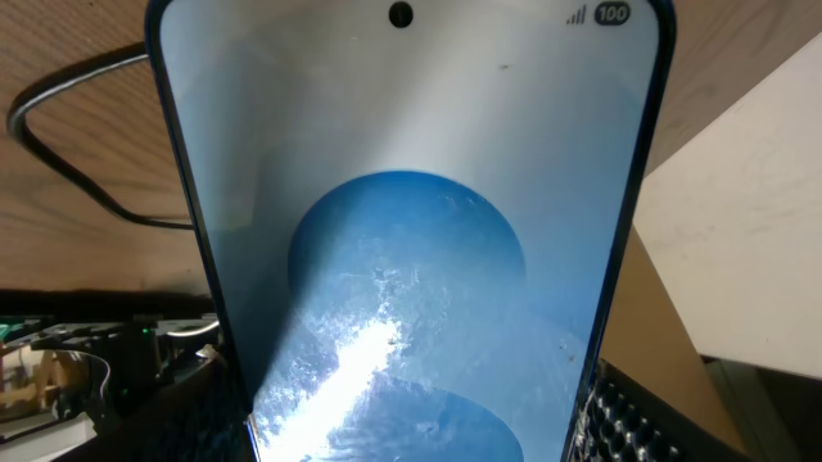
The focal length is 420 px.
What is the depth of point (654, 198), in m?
0.775
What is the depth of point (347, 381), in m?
0.087
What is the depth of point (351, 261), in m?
0.076
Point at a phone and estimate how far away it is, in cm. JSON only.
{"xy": [412, 134], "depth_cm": 6.6}
